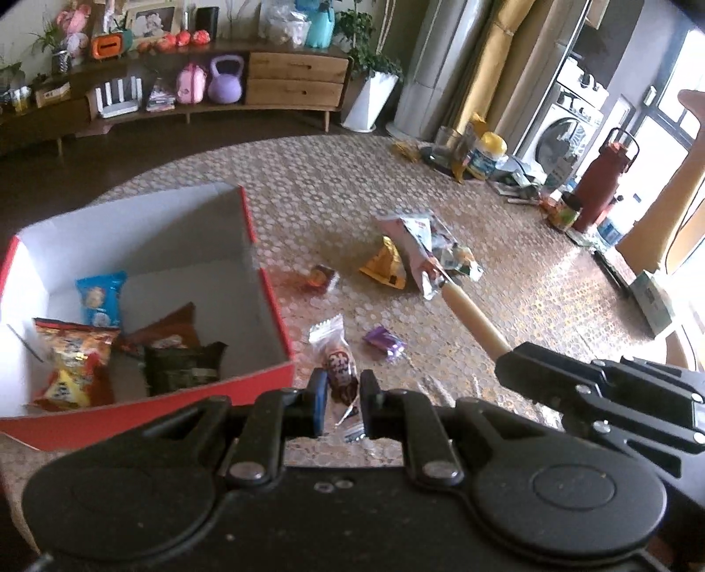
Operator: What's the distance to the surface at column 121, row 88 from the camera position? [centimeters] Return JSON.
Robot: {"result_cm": 114.4}
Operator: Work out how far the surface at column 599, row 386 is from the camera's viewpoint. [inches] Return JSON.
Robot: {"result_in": 4.7}
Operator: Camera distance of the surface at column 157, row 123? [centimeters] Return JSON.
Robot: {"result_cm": 141.9}
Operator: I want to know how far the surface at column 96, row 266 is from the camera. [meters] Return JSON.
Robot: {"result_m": 0.301}
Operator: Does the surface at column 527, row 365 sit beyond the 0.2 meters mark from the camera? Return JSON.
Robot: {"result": false}
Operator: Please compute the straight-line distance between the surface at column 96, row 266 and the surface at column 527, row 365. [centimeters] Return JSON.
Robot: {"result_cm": 41.7}
